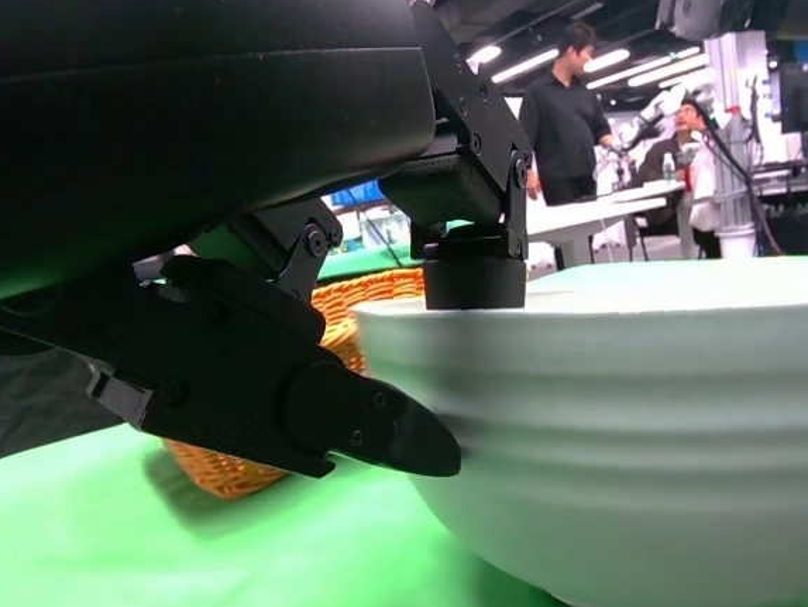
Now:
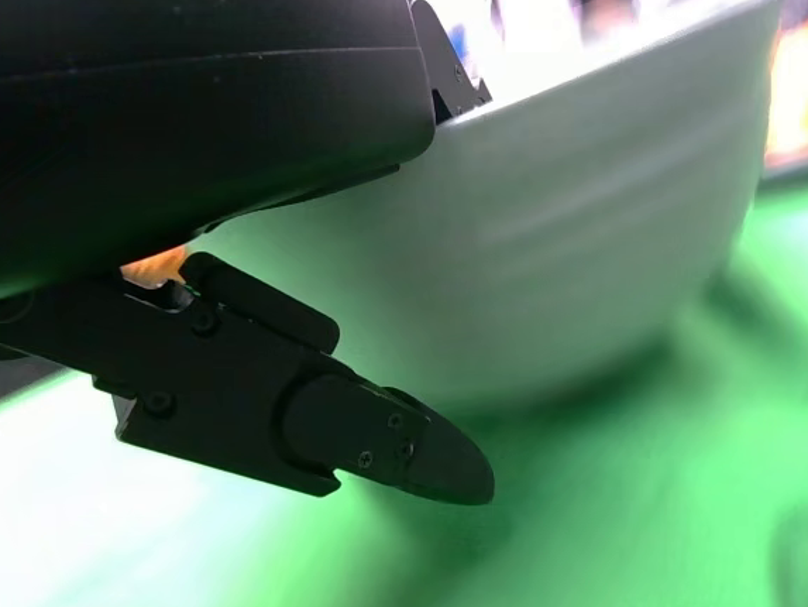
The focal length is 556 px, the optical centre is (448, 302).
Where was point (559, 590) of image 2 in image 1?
out of view
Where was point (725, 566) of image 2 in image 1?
out of view
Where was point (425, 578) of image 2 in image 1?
out of view
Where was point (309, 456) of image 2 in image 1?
on the gripper
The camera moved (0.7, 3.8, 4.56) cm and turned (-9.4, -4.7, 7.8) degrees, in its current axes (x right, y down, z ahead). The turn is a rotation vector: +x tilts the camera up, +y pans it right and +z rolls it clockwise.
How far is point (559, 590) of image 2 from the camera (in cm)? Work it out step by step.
Same point in image 1: out of view, so can't triangulate
Estimated depth ≈ 12.5 cm
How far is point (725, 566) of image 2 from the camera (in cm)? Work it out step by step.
Same point in image 1: out of view, so can't triangulate
Estimated depth ≈ 11.7 cm
